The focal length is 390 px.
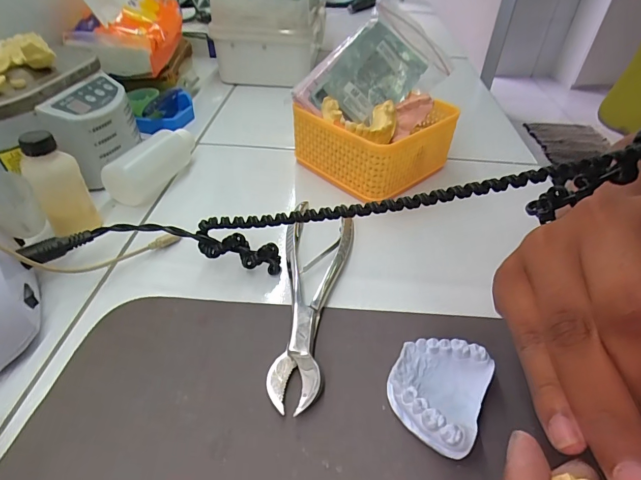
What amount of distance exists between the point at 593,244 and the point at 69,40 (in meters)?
0.558

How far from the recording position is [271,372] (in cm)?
23.1

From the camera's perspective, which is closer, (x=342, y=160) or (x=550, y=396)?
(x=550, y=396)

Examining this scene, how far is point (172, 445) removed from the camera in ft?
0.664

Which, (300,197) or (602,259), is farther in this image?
(300,197)

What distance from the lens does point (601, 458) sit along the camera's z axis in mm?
114

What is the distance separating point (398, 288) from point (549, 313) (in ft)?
0.514

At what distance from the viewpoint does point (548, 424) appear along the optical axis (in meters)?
0.131

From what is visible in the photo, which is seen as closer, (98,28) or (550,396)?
(550,396)

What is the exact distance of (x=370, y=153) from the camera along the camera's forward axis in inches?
13.27

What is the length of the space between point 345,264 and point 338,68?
213 millimetres

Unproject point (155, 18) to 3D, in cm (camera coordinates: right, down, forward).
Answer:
(-21.3, -28.5, 49.7)

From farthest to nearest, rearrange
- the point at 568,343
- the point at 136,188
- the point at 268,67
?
the point at 268,67 > the point at 136,188 > the point at 568,343

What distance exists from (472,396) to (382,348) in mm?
58

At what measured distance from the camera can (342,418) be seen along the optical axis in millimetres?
217

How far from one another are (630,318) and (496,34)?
2.744 meters

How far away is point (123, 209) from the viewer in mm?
357

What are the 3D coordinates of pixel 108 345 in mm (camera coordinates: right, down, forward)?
(-135, 67, 246)

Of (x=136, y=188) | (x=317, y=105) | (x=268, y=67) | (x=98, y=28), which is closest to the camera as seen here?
(x=136, y=188)

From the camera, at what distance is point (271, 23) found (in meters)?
0.525

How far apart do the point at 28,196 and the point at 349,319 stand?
0.244 metres

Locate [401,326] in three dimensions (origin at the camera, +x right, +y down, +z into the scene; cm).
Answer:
(5.6, 5.9, 26.6)

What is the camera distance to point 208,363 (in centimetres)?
23.9
